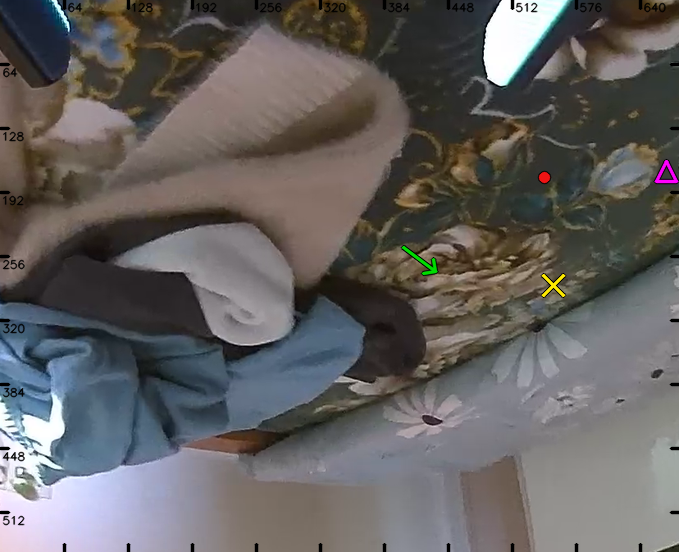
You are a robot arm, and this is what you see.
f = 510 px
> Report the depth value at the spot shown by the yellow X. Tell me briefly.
54.3 cm.
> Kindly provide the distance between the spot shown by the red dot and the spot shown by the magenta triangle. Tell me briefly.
Approximately 14.7 cm.
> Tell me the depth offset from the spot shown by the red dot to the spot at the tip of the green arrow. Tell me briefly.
Something like 10.0 cm.
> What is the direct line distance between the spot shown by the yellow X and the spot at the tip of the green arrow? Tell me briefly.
Straight line: 17.9 cm.
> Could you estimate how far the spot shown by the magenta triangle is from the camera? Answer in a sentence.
I'd estimate 38.6 cm.
